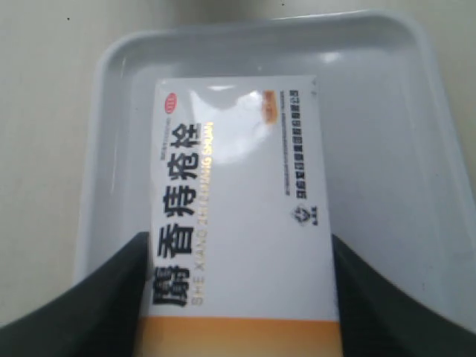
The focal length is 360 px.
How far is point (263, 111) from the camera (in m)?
0.11
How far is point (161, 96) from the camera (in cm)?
11.2
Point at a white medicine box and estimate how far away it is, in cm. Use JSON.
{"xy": [238, 216], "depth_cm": 9.8}
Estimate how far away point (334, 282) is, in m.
0.09
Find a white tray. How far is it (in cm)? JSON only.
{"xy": [401, 149], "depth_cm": 19.4}
